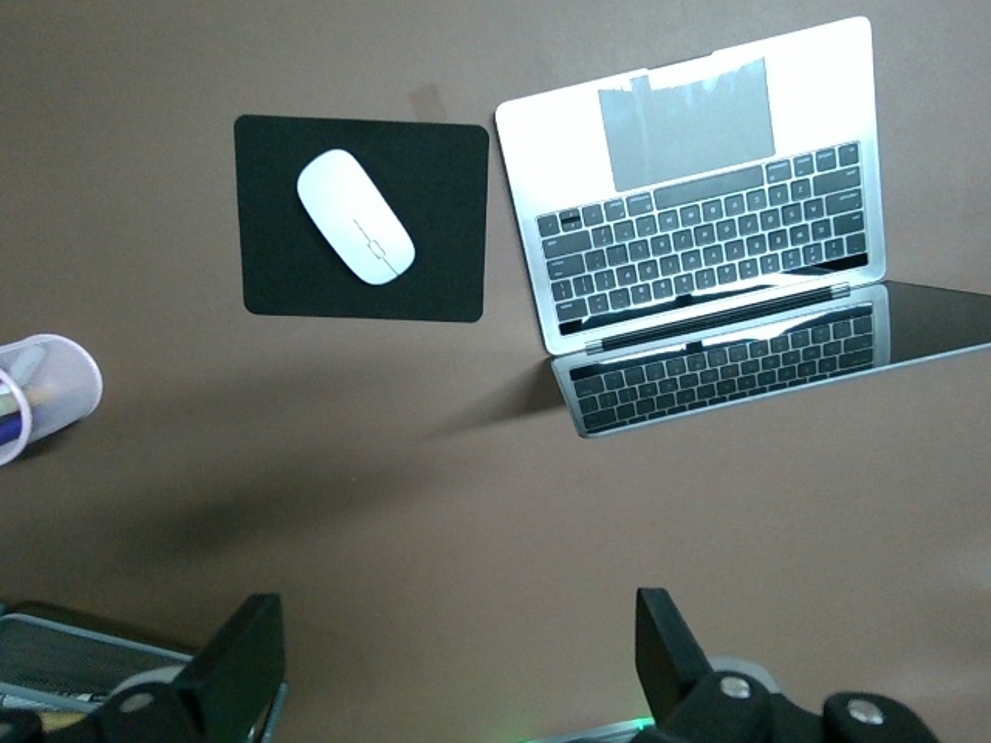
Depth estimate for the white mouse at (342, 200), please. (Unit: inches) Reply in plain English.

Somewhere near 18.9 in.

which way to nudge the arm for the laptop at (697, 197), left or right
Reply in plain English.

Right, no doubt.

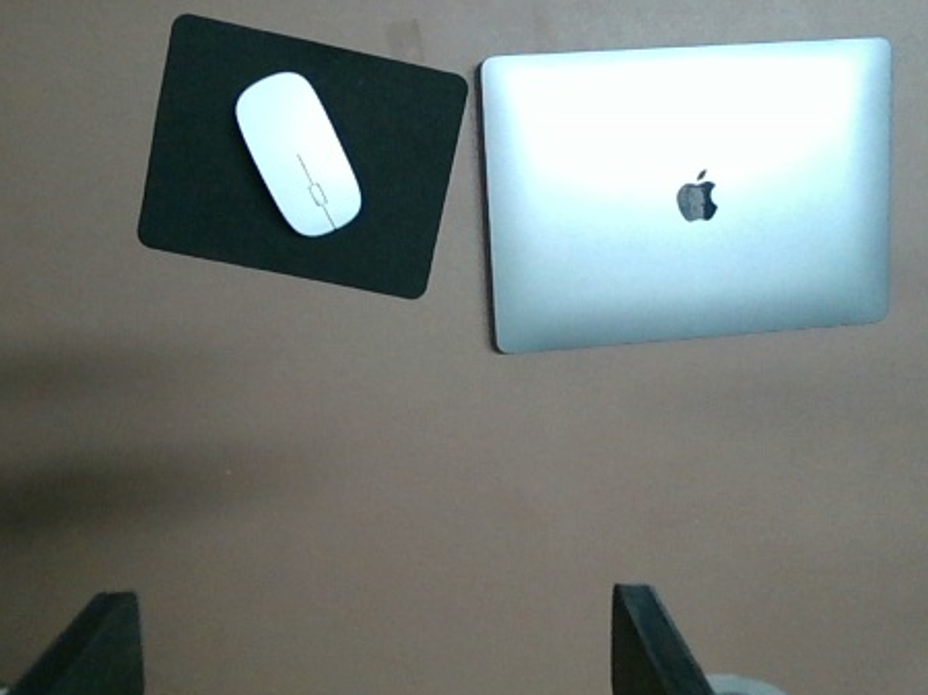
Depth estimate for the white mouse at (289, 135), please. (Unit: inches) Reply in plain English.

Somewhere near 21.2 in.

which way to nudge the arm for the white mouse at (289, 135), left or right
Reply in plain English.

Left, no doubt.

